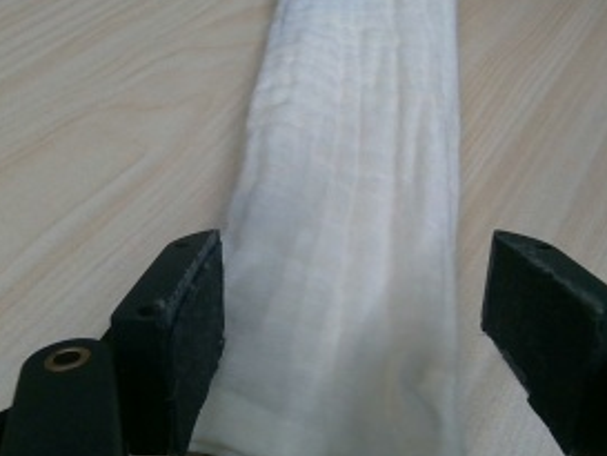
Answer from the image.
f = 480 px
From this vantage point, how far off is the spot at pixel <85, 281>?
13.7 centimetres

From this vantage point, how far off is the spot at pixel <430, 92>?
18.1 centimetres

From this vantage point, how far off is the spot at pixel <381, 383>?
10.8 centimetres

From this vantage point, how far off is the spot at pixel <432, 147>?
16.7 centimetres

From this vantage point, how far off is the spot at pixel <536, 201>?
16.6 centimetres

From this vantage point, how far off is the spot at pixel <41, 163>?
15.6 centimetres

